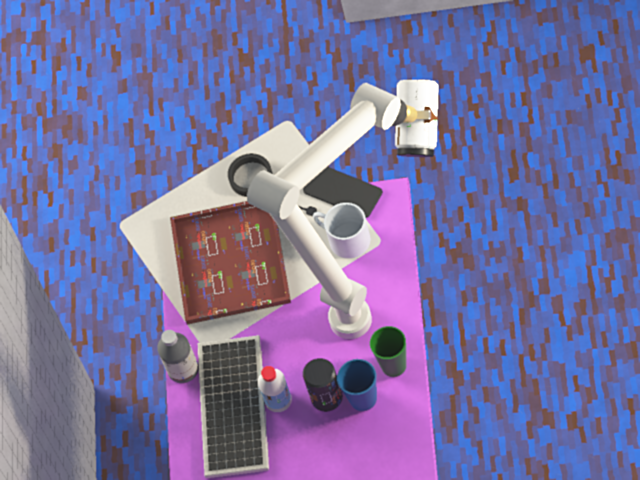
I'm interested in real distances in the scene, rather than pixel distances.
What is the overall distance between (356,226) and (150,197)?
1.195 meters

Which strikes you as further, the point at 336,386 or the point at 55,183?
the point at 55,183

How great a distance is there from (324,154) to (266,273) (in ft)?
2.270

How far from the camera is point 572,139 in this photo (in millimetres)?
6250

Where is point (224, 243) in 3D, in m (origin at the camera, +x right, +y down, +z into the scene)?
(-0.202, 0.007, 5.293)

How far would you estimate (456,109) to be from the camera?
634.1 cm

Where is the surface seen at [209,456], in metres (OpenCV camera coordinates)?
(-0.223, 0.437, 5.044)

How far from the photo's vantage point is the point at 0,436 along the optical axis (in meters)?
5.051

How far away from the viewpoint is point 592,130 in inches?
246.24

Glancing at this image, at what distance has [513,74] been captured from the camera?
6.367 m

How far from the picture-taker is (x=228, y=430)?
506.6 centimetres

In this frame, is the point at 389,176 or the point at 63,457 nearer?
the point at 63,457

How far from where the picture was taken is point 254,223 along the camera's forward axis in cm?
530.6

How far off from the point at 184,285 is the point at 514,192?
1235 millimetres

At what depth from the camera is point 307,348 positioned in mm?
5149

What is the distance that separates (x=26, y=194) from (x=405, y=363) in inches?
65.56

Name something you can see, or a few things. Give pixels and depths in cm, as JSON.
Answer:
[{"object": "cup", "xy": [389, 350], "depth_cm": 509.4}, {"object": "mug", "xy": [345, 230], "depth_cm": 526.5}]

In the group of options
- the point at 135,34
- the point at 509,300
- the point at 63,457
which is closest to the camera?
the point at 63,457
